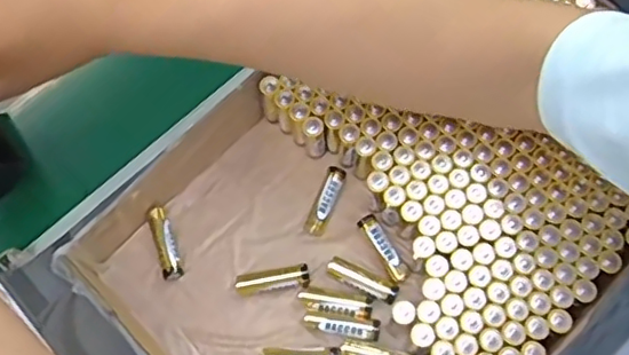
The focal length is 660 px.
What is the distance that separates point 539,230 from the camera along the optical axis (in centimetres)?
40.3

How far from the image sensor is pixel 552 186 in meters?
0.41

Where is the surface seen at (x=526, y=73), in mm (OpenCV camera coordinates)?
(118, -58, 367)

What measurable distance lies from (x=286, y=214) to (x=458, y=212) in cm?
12.0

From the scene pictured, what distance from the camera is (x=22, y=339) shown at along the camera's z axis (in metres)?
0.34

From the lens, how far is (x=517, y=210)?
408mm

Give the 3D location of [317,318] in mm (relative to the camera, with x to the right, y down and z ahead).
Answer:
(2, 91, 425)

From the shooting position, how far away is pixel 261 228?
0.45 meters

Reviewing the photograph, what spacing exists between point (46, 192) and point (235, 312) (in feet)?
0.60

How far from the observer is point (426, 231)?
40.5 cm

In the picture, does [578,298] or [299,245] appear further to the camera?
[299,245]

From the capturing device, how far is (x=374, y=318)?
425mm

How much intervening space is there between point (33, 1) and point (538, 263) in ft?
1.04

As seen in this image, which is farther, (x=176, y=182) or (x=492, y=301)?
(x=176, y=182)

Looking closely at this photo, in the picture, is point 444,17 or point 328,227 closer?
point 444,17

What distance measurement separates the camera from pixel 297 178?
0.47 m

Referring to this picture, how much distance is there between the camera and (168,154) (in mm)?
455

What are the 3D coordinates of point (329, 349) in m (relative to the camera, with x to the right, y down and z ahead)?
(0.010, 0.110, 0.418)

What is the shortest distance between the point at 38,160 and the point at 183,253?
0.15m

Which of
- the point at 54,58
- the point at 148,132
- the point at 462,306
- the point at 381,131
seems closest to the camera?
the point at 54,58

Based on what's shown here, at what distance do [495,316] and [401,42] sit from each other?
168mm

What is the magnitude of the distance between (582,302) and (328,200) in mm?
171

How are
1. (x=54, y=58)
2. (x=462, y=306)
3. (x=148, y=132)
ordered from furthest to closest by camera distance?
(x=148, y=132) > (x=462, y=306) > (x=54, y=58)
